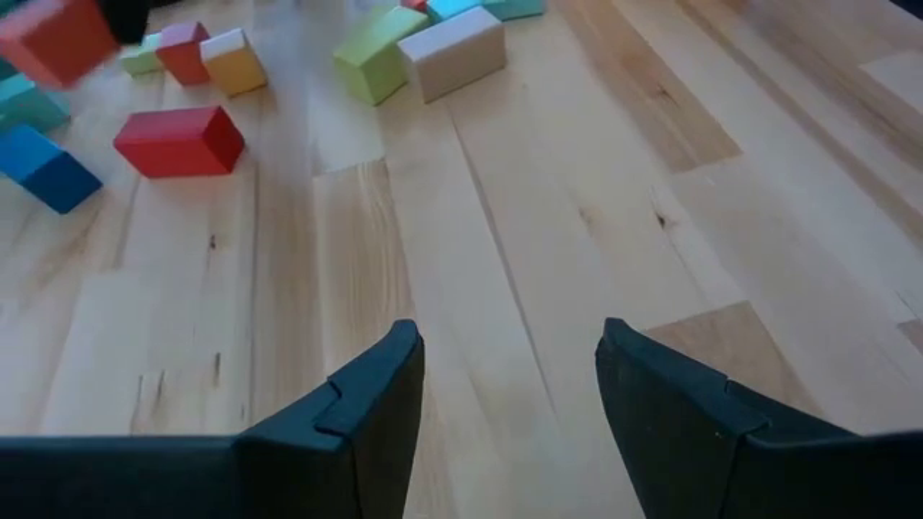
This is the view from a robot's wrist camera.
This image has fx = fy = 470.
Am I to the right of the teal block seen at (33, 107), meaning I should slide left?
Yes.
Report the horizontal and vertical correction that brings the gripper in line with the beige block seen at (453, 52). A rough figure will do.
You point straight at the beige block seen at (453, 52) after moving 2 cm to the left and 8 cm up.
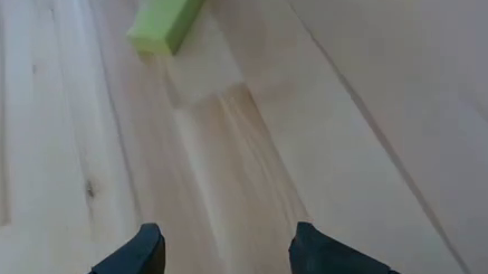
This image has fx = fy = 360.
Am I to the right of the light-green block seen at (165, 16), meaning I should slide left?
Yes.
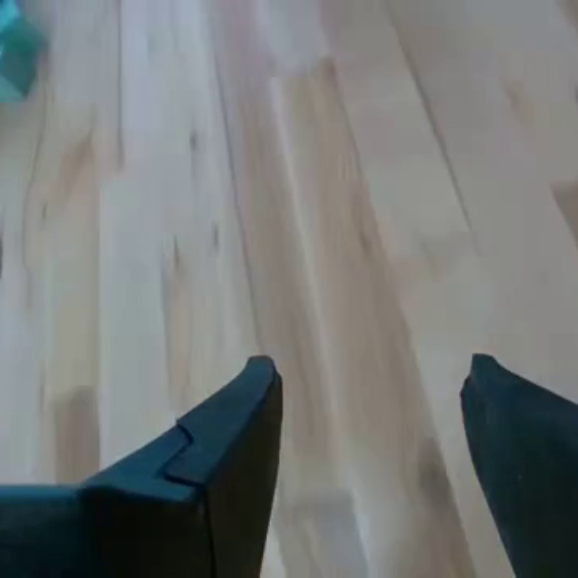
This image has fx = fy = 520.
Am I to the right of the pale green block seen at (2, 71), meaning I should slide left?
Yes.
